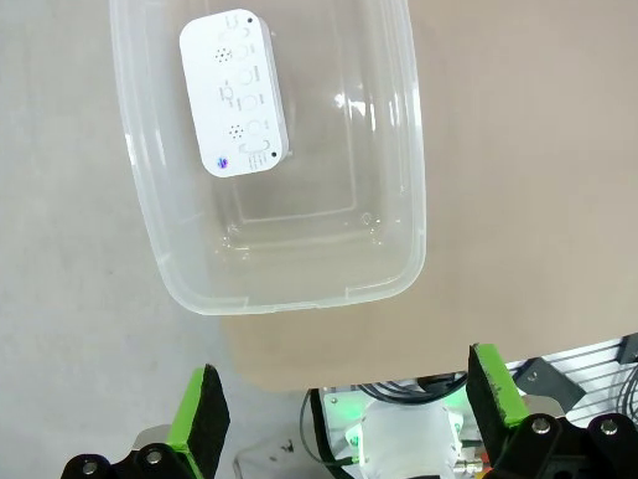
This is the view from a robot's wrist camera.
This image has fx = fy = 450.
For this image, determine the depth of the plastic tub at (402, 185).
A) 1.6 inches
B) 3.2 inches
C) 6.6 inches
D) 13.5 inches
D)
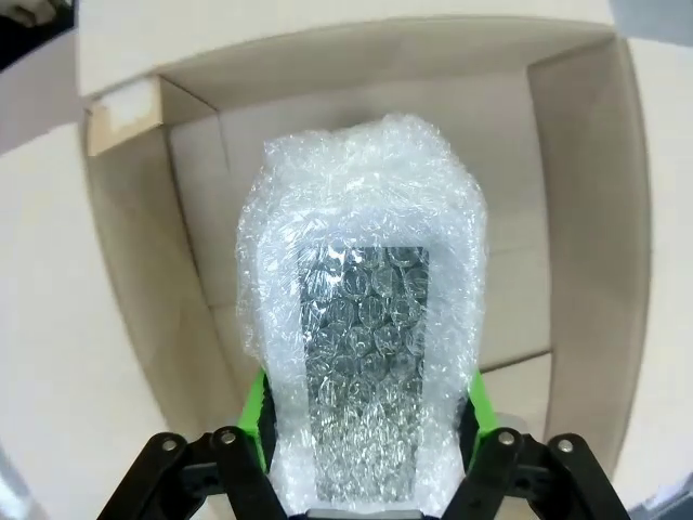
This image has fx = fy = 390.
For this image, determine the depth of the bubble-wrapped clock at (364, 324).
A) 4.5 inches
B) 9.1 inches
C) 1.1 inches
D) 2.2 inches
A)
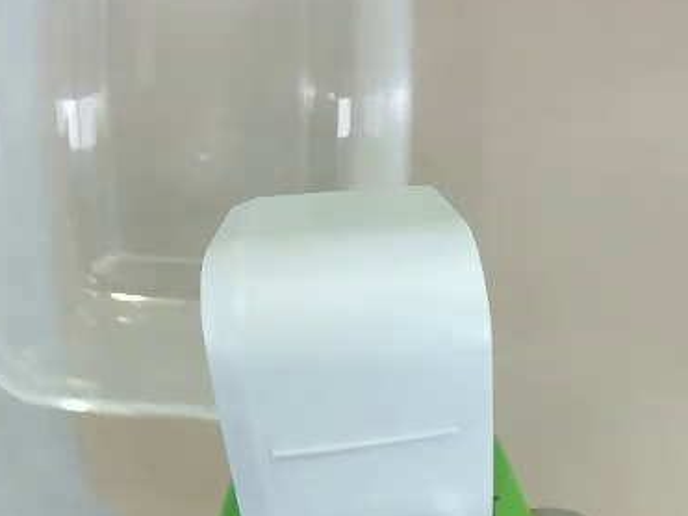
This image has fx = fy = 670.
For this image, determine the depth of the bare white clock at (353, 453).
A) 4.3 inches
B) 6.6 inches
A)
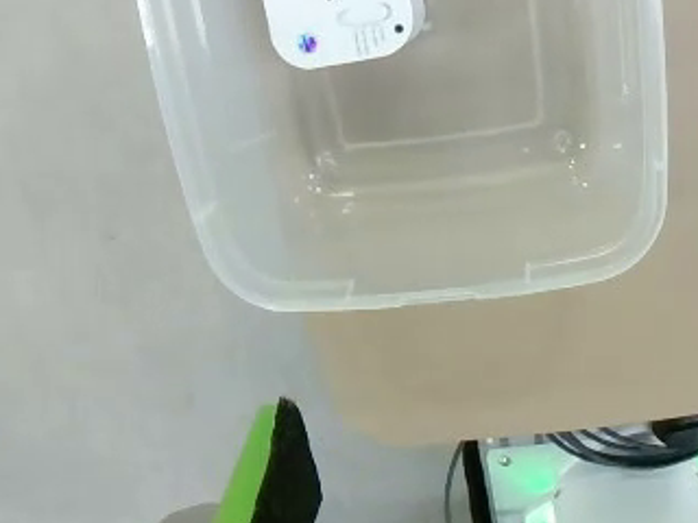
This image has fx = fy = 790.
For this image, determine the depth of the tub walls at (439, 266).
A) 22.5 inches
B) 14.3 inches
B)
